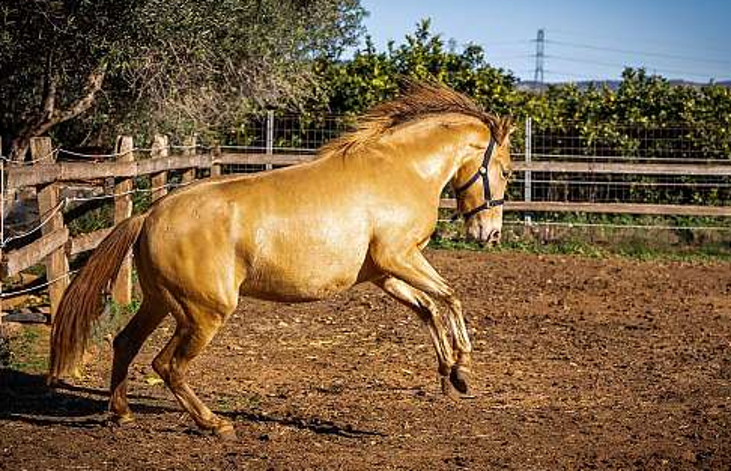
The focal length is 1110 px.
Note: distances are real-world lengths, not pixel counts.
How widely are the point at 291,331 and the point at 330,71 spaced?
935cm

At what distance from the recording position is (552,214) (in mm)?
18478

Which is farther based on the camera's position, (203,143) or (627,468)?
(203,143)

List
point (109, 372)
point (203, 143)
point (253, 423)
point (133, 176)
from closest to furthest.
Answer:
point (253, 423)
point (109, 372)
point (133, 176)
point (203, 143)

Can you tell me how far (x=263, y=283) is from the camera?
6980 millimetres

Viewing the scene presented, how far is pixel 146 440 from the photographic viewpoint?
6.61 metres

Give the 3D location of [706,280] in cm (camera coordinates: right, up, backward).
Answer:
(445, -59, -1441)

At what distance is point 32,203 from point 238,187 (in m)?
7.96

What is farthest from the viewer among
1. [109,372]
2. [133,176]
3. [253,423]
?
[133,176]

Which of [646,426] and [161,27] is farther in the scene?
[161,27]

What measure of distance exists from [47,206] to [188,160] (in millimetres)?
4352

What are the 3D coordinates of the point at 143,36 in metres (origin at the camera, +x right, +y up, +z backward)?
(-2.46, 2.20, -12.30)

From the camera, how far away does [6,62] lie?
13.0 meters

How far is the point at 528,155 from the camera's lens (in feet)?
60.2

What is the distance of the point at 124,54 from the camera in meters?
12.3

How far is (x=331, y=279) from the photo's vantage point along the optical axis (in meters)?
7.09

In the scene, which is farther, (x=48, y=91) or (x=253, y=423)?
(x=48, y=91)

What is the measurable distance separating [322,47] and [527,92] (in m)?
4.64

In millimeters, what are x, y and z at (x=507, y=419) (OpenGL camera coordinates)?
(916, -1183, -7117)

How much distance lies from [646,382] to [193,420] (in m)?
3.51

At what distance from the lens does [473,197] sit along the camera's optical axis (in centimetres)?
788

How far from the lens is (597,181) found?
1887 cm

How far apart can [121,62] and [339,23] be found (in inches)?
209
